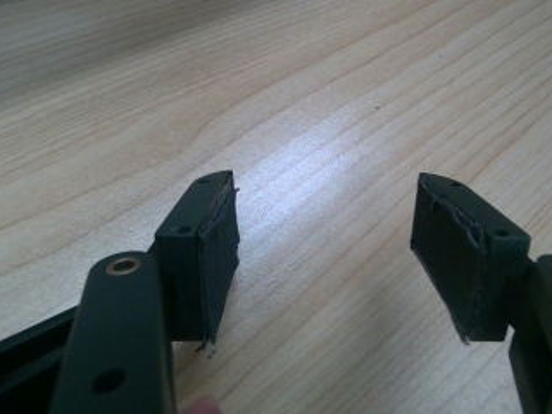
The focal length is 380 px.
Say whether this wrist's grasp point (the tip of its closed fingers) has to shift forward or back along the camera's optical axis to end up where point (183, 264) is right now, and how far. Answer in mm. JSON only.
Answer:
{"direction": "back", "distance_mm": 33}

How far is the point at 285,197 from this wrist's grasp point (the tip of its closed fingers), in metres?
0.019

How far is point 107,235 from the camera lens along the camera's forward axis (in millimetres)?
111

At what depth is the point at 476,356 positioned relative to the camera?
11.3 cm

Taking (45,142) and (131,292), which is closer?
(131,292)

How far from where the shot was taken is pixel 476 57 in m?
0.165

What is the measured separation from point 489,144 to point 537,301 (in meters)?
0.104

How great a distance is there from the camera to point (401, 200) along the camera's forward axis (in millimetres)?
130

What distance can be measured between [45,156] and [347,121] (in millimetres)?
101

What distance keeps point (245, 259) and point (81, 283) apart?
4.5 cm

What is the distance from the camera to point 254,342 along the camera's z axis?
0.106m

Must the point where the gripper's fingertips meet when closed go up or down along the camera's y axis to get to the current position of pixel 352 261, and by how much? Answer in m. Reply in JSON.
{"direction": "down", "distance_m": 0.022}

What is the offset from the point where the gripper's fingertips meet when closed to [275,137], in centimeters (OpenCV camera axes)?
(-1.2, -2.0, 2.5)

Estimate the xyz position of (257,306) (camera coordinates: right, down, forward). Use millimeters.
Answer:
(-5, 29, 109)

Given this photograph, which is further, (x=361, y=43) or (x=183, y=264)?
(x=361, y=43)

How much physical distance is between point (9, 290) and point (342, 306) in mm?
91

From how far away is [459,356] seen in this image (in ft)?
0.367

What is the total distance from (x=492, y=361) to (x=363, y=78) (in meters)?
0.112

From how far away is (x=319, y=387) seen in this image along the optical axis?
0.103m

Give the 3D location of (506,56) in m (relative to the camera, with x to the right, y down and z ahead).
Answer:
(0.109, -0.072, 0.169)

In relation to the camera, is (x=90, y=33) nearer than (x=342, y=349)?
No

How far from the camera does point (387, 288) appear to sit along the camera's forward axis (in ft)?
0.384

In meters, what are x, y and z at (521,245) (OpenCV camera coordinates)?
(0.046, 0.007, 0.066)

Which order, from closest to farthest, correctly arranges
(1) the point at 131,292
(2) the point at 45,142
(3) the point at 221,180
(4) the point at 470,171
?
1. (1) the point at 131,292
2. (3) the point at 221,180
3. (2) the point at 45,142
4. (4) the point at 470,171

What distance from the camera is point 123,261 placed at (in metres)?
0.074

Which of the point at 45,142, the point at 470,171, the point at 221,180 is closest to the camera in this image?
the point at 221,180
